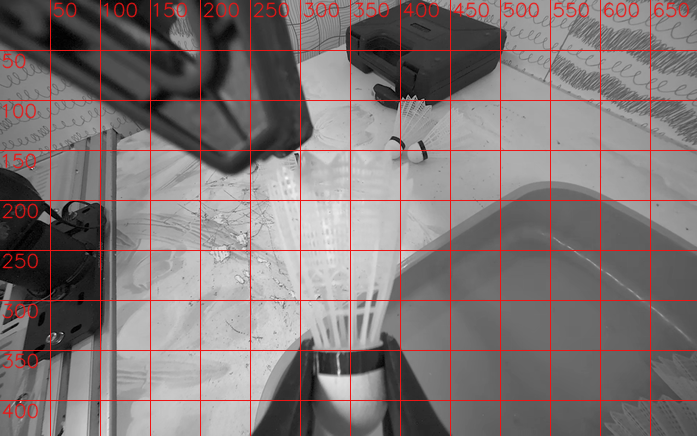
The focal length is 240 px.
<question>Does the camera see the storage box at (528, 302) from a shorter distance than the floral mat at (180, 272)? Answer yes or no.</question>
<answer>yes</answer>
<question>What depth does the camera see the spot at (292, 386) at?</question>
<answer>2.8 inches</answer>
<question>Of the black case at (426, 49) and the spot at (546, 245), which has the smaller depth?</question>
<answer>the spot at (546, 245)</answer>
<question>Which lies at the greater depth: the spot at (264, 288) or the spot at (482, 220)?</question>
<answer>the spot at (264, 288)</answer>
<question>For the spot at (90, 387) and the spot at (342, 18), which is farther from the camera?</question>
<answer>the spot at (342, 18)</answer>
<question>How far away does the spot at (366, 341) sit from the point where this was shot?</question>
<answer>3.1 inches</answer>
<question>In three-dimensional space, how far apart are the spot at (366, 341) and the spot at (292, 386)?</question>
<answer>1.0 inches</answer>
